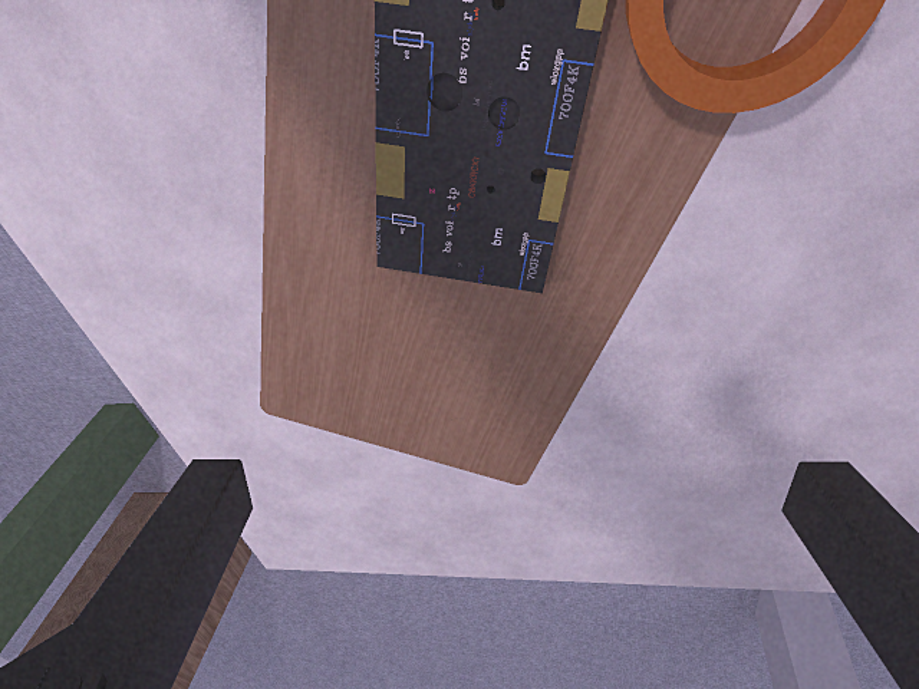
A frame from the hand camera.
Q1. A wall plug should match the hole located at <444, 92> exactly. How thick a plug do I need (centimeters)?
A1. 1.9cm

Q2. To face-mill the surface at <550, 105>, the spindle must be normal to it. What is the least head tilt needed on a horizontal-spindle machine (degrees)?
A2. 90 deg

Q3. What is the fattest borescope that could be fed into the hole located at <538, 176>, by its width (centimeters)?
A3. 0.9cm

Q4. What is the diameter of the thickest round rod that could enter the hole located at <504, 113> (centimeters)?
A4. 1.7cm

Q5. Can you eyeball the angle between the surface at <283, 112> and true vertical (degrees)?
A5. 90 deg

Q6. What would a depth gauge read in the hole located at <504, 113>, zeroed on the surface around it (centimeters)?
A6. 0.4cm

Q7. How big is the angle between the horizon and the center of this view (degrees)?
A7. 49 deg

